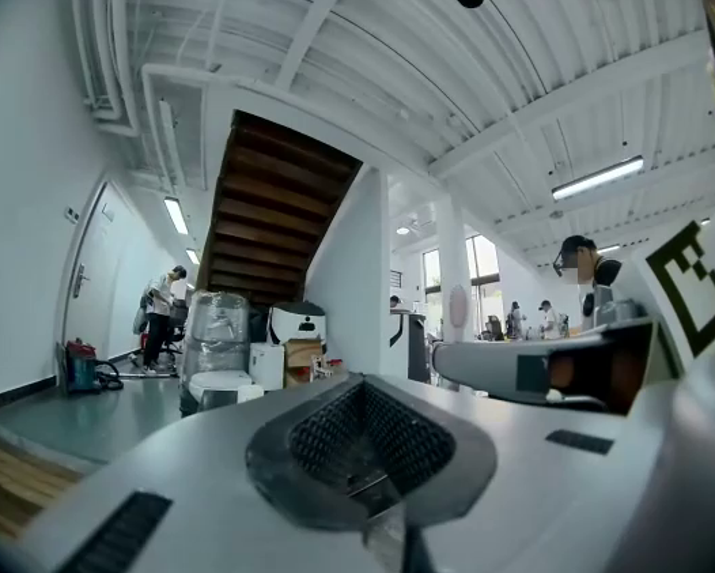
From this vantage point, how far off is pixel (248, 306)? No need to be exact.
Approx. 185 centimetres.
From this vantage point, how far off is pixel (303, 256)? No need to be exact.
Approx. 279 centimetres.
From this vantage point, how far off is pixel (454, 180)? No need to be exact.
Approx. 224 centimetres.
